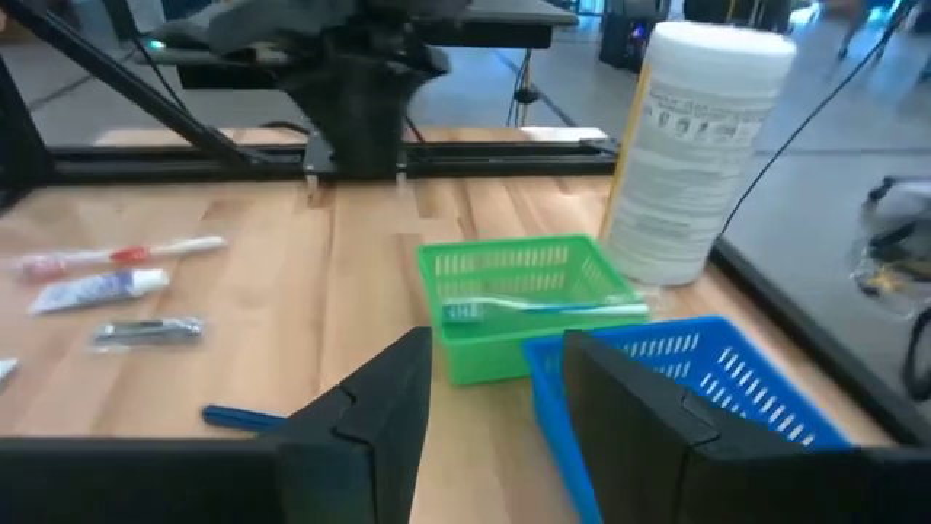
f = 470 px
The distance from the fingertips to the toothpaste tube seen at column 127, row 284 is 39.8 cm.
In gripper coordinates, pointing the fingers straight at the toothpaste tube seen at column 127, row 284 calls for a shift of 28.7 cm left and 9.5 cm down.
